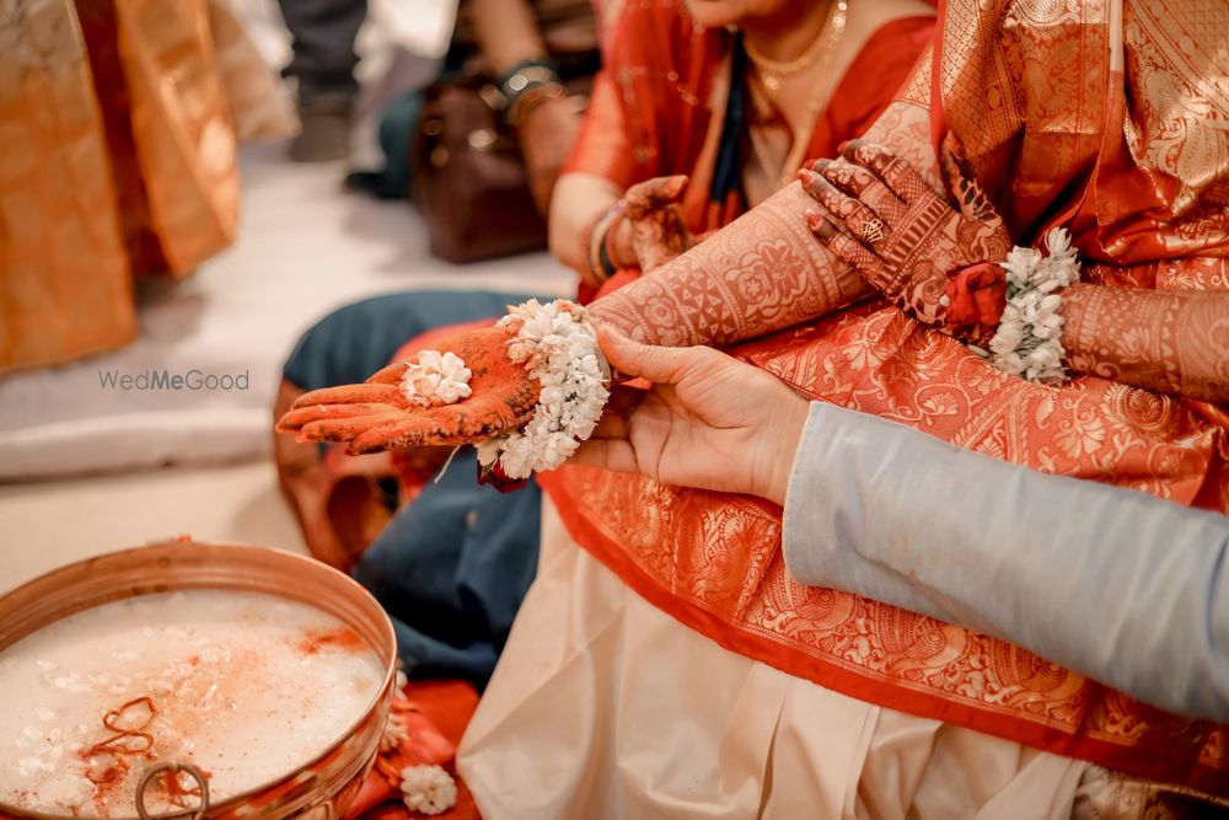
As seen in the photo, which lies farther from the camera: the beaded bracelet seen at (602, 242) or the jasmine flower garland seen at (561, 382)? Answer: The beaded bracelet.
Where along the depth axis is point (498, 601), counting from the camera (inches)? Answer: About 48.4 inches.
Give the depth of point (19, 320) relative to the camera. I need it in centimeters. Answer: About 147.8 centimeters.
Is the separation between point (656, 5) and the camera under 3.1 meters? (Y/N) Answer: Y.
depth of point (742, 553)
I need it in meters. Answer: About 1.005 meters.
